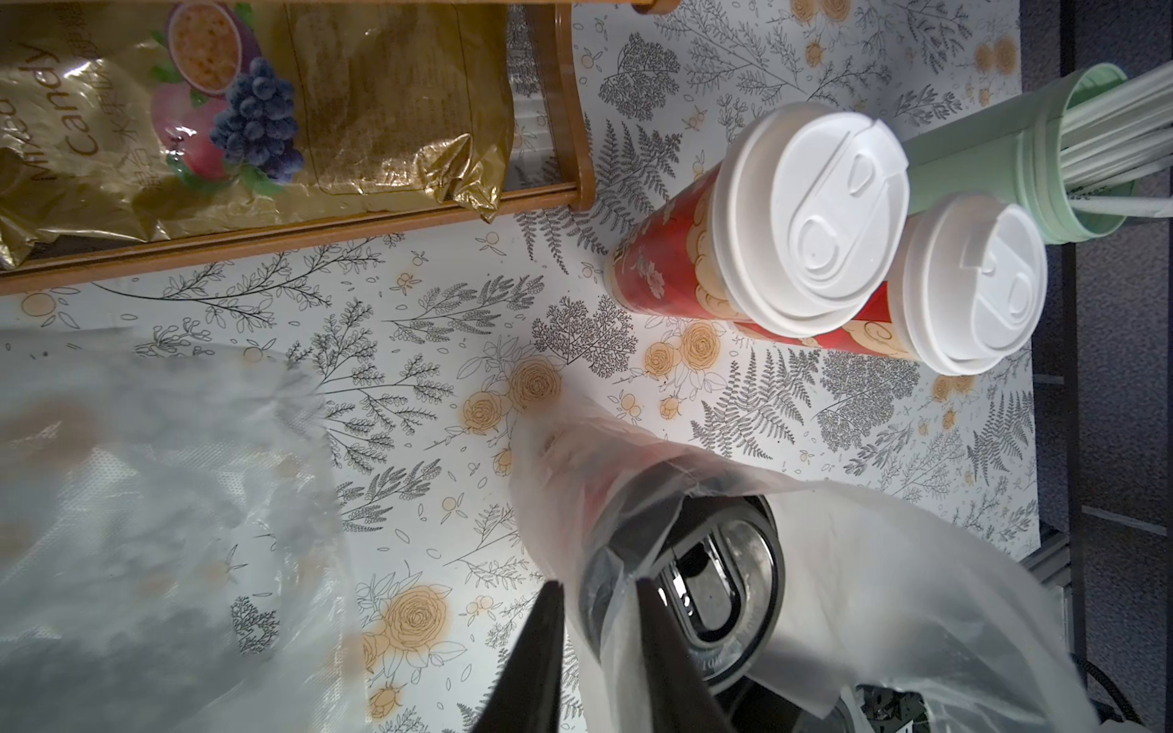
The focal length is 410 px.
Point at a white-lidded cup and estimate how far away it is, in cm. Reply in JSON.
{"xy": [771, 242], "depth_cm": 15.2}
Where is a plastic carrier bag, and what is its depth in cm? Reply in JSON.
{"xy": [177, 614], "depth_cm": 24.2}
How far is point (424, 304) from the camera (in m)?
0.278
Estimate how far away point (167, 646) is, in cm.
24.1
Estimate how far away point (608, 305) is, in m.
0.325
